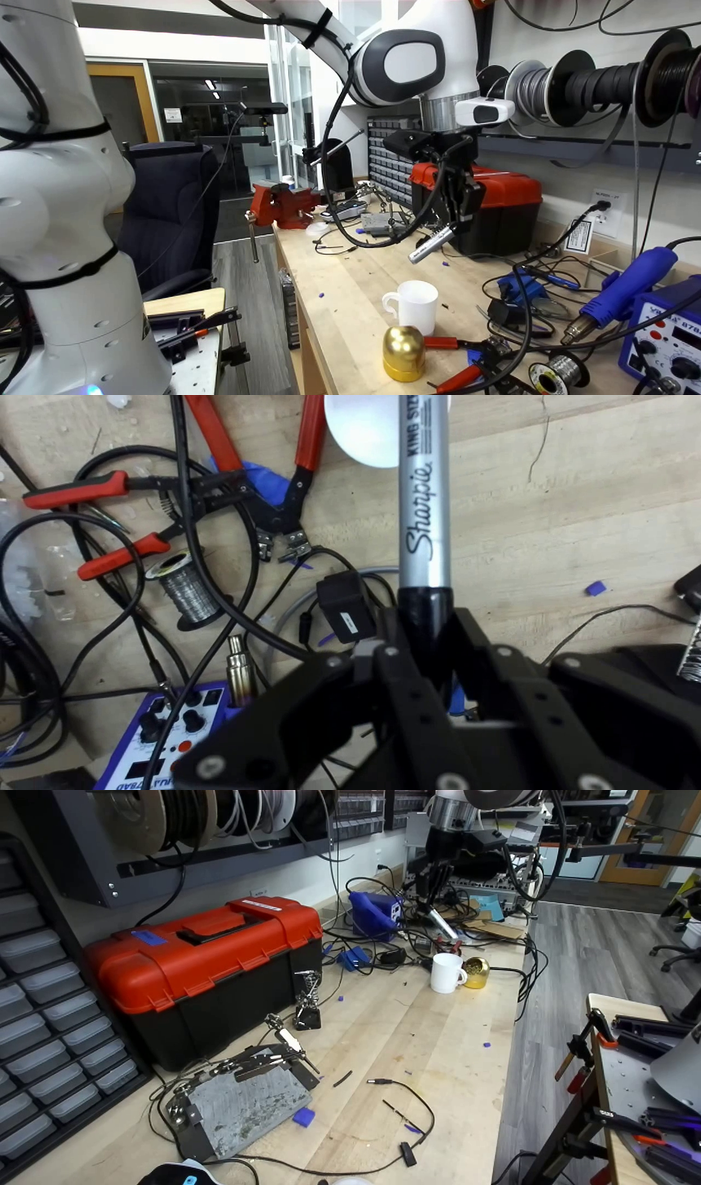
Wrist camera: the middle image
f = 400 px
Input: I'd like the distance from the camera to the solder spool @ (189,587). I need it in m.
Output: 0.335 meters
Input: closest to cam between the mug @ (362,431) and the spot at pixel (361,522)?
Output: the mug @ (362,431)
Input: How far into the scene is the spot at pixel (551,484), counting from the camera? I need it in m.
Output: 0.341 meters
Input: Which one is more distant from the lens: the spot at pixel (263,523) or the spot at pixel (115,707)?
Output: the spot at pixel (115,707)
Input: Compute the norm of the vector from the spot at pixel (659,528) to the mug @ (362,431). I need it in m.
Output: 0.300 meters
